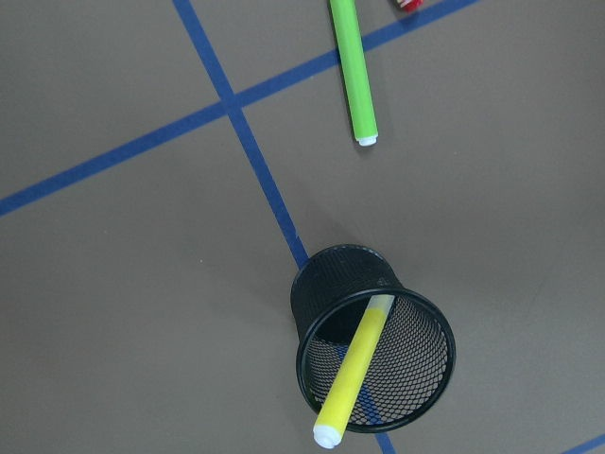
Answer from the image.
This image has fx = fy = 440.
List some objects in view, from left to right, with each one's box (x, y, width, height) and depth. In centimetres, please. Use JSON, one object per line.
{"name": "black mesh pen holder", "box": [291, 245, 165, 187], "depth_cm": 28.2}
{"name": "yellow marker", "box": [313, 295, 81, 154], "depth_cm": 22.6}
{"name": "green marker", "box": [330, 0, 48, 146], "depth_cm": 28.2}

